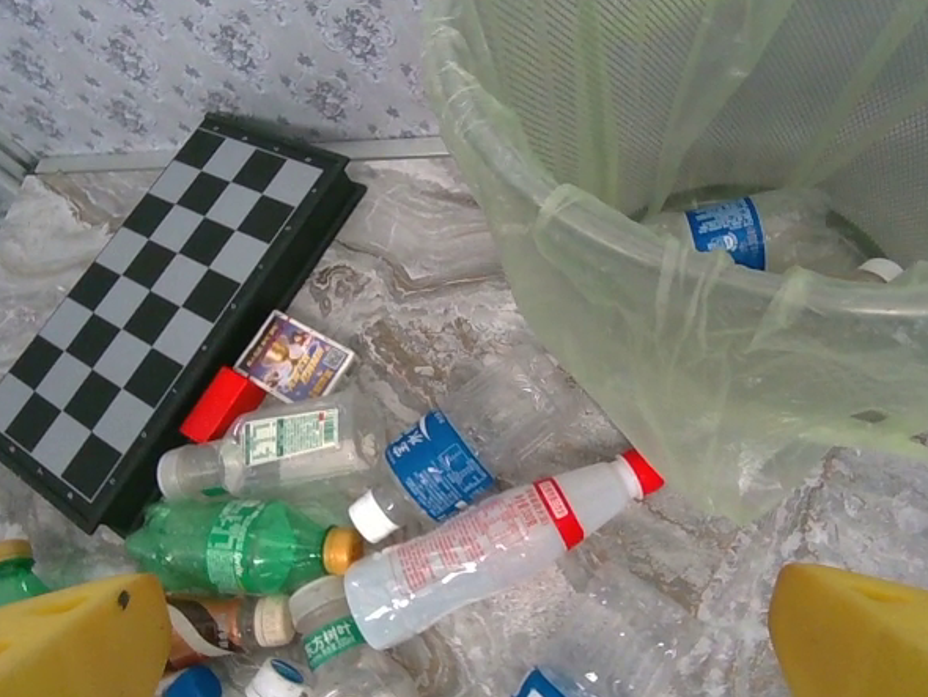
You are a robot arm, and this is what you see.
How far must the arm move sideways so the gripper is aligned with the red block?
Looks like 7.3 inches left.

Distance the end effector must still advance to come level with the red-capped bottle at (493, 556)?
That'd be 8.1 inches.

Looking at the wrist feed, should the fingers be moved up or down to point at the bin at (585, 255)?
Up, in the image.

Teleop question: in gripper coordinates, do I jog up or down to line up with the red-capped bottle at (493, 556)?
It's down in the gripper's frame.

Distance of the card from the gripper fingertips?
Distance is 16.5 inches.

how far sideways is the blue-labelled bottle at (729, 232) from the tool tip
About 6.7 inches right.

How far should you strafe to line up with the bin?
Roughly 1.2 inches right.

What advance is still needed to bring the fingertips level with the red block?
It's 13.5 inches.

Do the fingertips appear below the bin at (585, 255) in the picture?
Yes.

